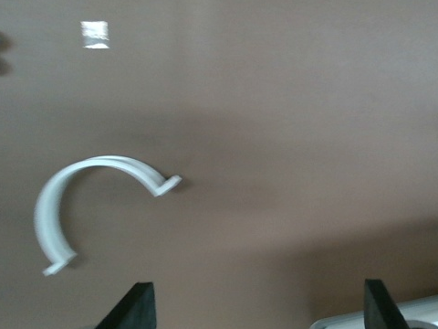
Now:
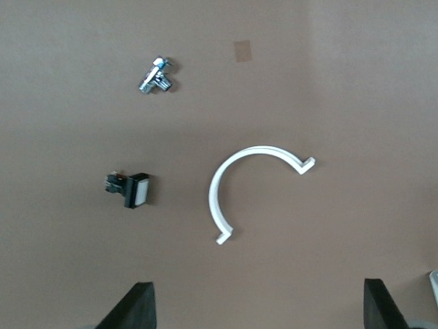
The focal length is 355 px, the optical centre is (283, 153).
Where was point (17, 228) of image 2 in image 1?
out of view
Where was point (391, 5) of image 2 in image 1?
[284, 1]
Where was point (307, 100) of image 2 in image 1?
[174, 104]
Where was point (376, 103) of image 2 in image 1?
[258, 117]
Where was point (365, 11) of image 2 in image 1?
[252, 3]
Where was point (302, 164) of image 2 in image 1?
[162, 182]
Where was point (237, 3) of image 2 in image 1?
out of view
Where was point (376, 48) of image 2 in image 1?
[262, 51]
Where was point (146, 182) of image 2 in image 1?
out of view
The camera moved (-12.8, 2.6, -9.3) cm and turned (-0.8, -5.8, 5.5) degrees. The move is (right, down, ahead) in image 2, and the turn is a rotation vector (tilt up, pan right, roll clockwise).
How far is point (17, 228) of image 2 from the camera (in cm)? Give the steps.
Same point in image 1: out of view, so can't triangulate
Estimated depth ≈ 58.1 cm
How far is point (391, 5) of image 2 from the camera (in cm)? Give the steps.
Same point in image 1: (284, 1)
Lens distortion: small
Without the rotation = (284, 1) rotated by (0.8, 5.8, -5.5) degrees = (305, -7)
Parallax in x = 305 − 391 = -86 px
Pixels from centre = 305 − 283 = 22 px
Depth = (focal length × move right − pixels from centre × move ahead) / parallax = (355 × (-12.8) − 22 × (-9.3)) / (-86) = (-4544 − (-204.6)) / (-86) = -4339.4 / (-86) = 50.5 cm
